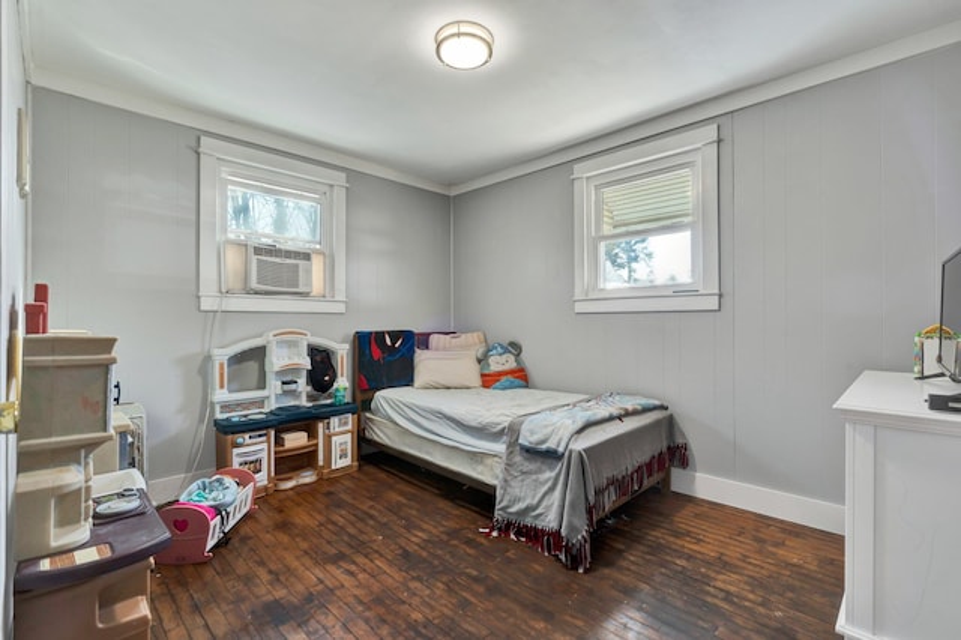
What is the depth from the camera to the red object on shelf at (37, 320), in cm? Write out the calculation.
Edges: (35, 302), (35, 334)
Real span across the view ≈ 10.7 cm
Span in pixels = 334 - 302 = 32 px
Focal length ≈ 440 px
Depth = focal length * real span / span in pixels = 440 * 10.7 / 32 = 147.1 cm
